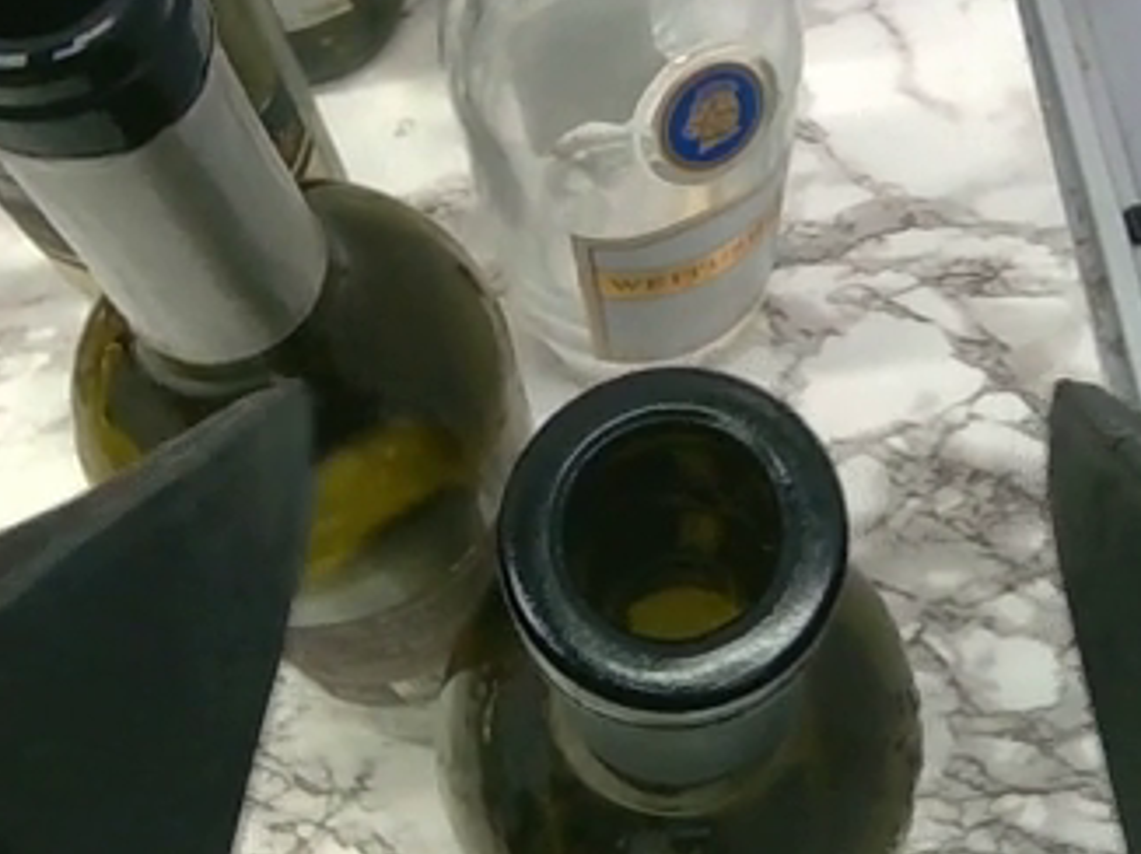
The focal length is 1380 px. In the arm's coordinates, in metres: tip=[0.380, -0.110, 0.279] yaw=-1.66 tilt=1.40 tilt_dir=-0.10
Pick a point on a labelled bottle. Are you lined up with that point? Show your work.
Labelled bottle: at (621, 12)
Going straight down, the gripper lands at: (674, 420)
Gap right in the picture ≈ -0.014 m
Gap up in the picture ≈ 0.132 m
Picture right, in the arm's axes = (cos(yaw), sin(yaw)) = (cos(-1.66), sin(-1.66)) = (-0.089, -0.996)
Picture up, in the arm's axes = (-sin(yaw), cos(yaw)) = (0.996, -0.089)
Move = gap right * picture right + gap up * picture up = -0.014 * (-0.089, -0.996) + 0.132 * (0.996, -0.089) = (0.133, 0.002) m
Target = tip + move = (0.380, -0.110) + (0.133, 0.002) = (0.513, -0.108) m
Length of the move = sqrt(0.133^2 + 0.002^2) = 0.133 m
Lined up (within 0.02 m)? 0.133 >= 0.02, so no
